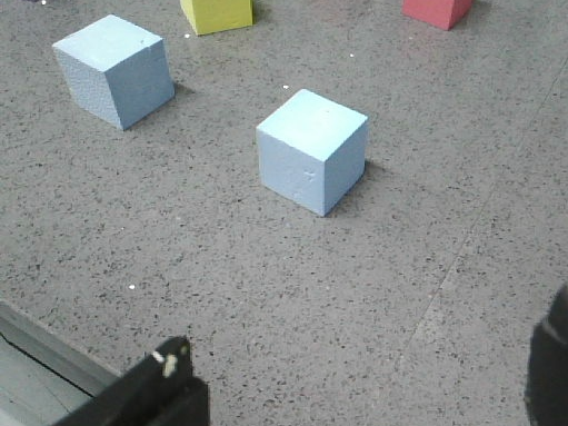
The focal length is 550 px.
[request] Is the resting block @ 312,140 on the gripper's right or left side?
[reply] left
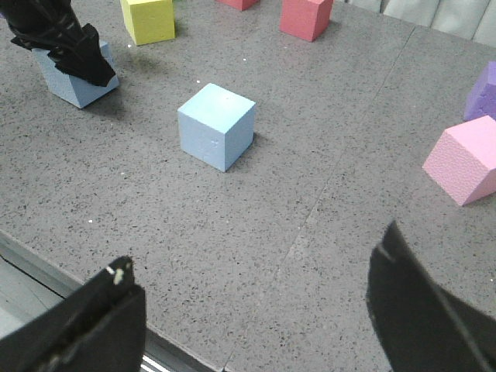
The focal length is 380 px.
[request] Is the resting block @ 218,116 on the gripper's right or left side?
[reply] left
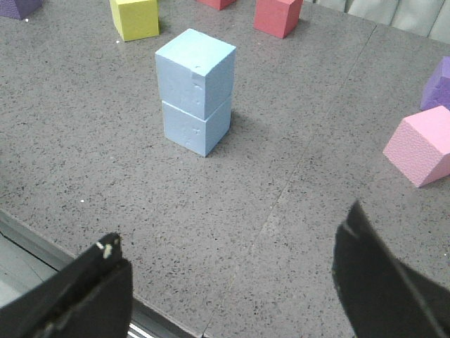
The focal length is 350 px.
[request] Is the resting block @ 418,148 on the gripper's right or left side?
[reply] right
